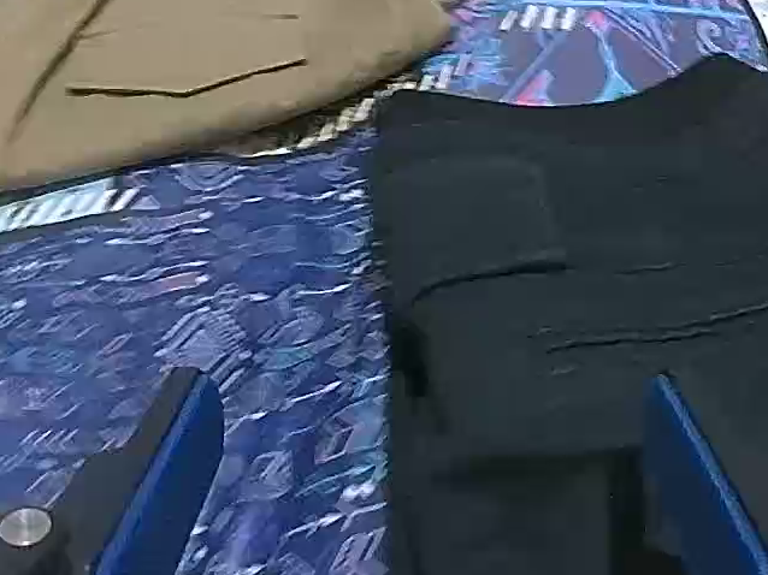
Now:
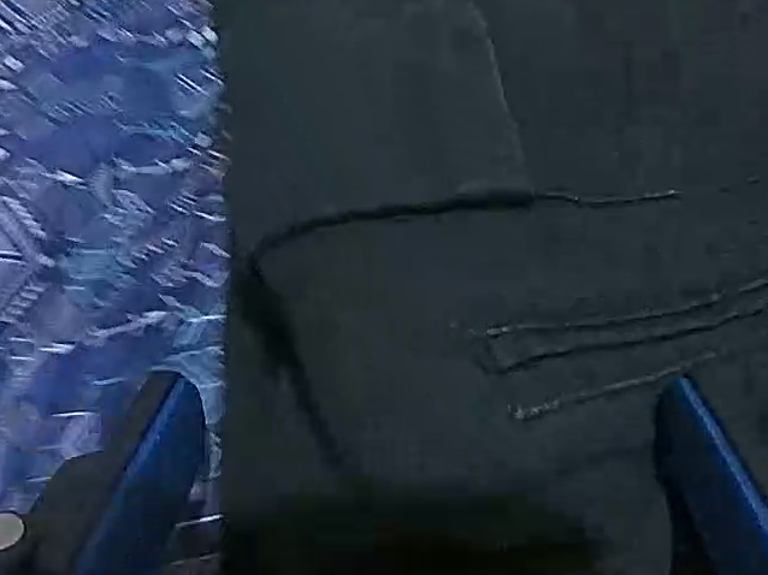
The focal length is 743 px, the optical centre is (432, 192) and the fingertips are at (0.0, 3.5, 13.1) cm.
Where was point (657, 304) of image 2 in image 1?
[672, 344]
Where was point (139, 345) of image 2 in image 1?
[321, 405]
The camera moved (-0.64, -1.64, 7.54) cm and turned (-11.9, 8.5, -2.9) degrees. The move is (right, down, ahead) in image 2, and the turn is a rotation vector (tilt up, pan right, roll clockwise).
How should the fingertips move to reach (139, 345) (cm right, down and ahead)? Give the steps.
Same point in image 1: (321, 405)
Lens distortion: noticeable, but triangulation still works here
Corrected for the turn = (321, 405) rotated by (11.9, -8.5, 2.9) degrees = (204, 241)
Parallax in y = 241 - 345 = -104 px
Pixels from centre = 241 - 192 = 49 px
Depth = (focal length * move down - pixels from centre * move ahead) / parallax = (743 * (-1.64) - 49 * 7.54) / (-104) = (-1218.52 - 369.46) / (-104) = -1587.98 / (-104) = 15.3 cm
Right of the camera ~ -6.5 cm
Down from the camera ~ 3.4 cm
From the fingertips = (right, down, depth) - fingertips = (-6.5, 3.4, 15.3) - (0.0, 3.5, 13.1) = (-6.5, -0.1, 2.2) cm
Between the fingers? no
